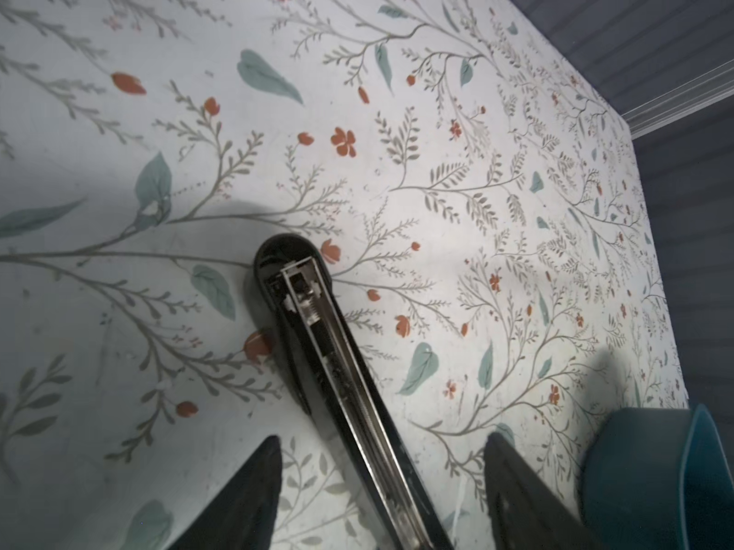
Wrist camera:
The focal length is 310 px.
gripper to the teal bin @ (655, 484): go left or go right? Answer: Right, judging by the image.
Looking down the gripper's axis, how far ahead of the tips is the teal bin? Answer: 65 mm ahead.
